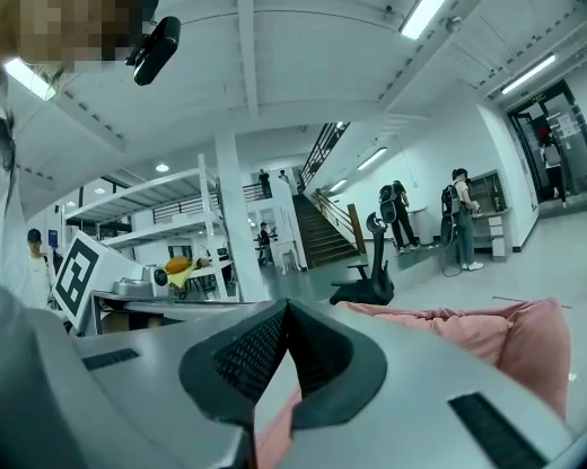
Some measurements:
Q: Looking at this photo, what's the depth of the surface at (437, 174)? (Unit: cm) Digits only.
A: 261.9
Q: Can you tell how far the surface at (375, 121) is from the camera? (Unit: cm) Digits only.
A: 233.0
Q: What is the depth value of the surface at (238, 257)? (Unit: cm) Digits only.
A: 178.8
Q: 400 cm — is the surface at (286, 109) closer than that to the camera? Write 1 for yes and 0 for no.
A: 1
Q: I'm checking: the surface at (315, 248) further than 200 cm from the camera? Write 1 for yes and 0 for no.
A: 1
